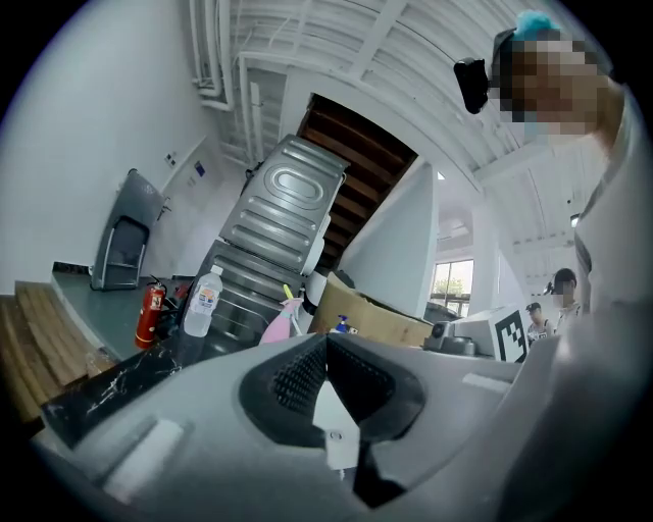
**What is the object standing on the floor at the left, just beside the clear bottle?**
It is a fire extinguisher.

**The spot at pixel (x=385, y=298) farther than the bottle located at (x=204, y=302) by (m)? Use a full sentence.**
How much farther the spot at pixel (x=385, y=298) is than the bottle located at (x=204, y=302) from the camera: 0.99 m.

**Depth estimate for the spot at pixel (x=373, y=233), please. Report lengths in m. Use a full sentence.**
Measured from the camera, the spot at pixel (x=373, y=233) is 2.02 m away.

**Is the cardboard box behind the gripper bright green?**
No, it's brown.

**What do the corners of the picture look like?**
The corners are dark, as the wide, round lens view doesn't reach them.

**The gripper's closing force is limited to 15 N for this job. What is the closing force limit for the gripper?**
15 N

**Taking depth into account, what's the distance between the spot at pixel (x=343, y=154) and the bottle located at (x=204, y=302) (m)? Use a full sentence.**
The bottle located at (x=204, y=302) lies at a distance from the spot at pixel (x=343, y=154) of about 1.80 m.

